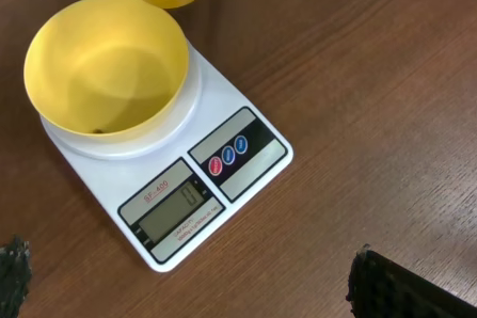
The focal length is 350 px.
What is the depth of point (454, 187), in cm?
29.9
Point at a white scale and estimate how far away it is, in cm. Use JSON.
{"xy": [171, 180], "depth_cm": 28.1}
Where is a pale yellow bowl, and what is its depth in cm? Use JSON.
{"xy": [107, 58], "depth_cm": 30.1}
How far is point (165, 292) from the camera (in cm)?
26.9
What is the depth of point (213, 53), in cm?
35.2
